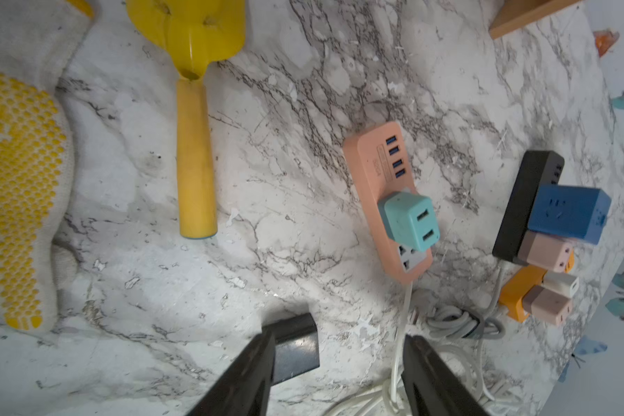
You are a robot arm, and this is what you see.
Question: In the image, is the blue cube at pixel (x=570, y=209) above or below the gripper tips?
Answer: above

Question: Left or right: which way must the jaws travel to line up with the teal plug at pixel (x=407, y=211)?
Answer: right

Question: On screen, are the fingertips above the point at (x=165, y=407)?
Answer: yes

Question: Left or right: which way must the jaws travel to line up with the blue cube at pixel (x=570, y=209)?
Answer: right

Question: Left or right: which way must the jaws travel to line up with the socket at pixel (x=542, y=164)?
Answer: right

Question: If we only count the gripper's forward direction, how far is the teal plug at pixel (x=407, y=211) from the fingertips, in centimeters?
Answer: 10.6

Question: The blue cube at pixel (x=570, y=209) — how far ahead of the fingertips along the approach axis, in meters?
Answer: 0.196

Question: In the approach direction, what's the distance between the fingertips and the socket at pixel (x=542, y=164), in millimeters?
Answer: 260

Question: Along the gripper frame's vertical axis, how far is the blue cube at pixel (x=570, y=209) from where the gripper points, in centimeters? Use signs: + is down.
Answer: 3.8

